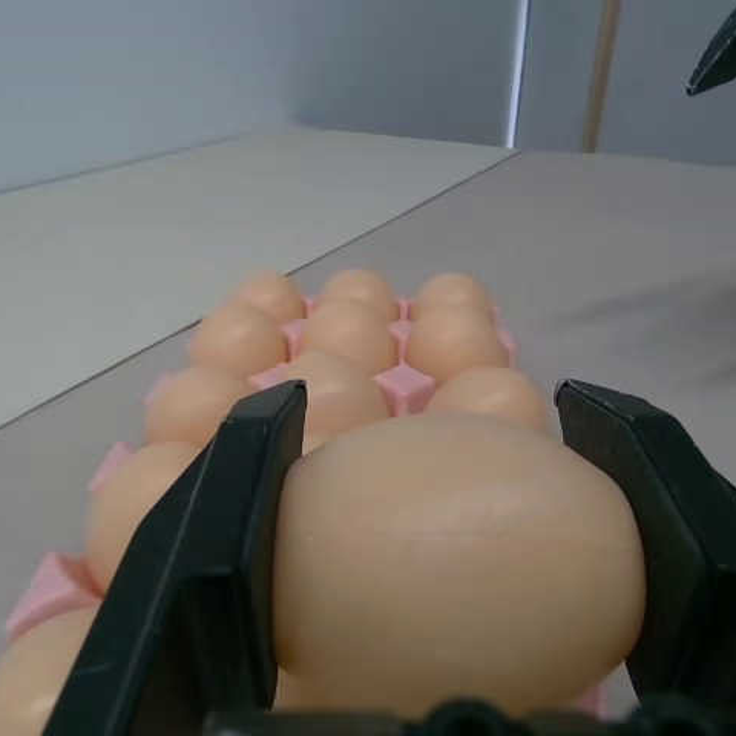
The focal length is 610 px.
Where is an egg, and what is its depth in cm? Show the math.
Location: (460, 558)
Endpoints: (276, 565), (643, 565)
Size in the image = 643 - 276 = 367 px
Physical size ≈ 4.2 cm
Depth = focal length * physical size / size in the image = 610 * 4.2 / 367 = 7.0 cm
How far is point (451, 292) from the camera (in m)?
0.269
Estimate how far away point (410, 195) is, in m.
0.566
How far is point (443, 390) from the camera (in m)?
0.195
